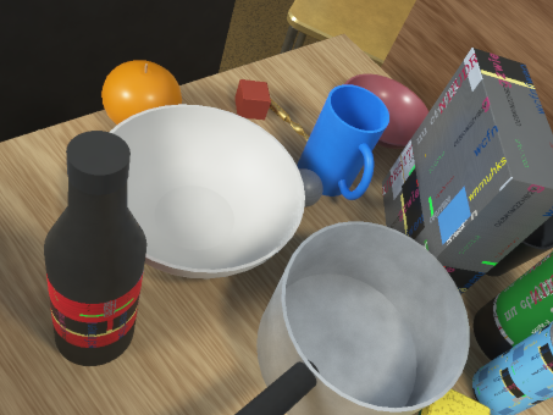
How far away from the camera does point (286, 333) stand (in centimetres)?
40.8

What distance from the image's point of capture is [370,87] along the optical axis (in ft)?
2.395

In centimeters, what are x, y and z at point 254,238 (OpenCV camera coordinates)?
(-2.1, 3.1, 54.3)

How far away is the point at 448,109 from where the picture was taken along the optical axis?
510 mm

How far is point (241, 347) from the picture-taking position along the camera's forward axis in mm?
489

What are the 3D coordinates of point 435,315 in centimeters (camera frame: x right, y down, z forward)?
(15.3, 10.4, 49.6)

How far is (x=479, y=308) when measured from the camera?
0.581 meters

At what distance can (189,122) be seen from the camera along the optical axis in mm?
565

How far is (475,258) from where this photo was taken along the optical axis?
1.576 ft

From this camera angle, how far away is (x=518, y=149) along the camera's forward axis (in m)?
0.410

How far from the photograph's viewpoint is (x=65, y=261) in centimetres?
33.4

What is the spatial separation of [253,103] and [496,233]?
0.326m

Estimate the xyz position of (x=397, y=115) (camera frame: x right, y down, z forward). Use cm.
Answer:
(17.1, -13.1, 73.2)

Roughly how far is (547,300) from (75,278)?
390 millimetres
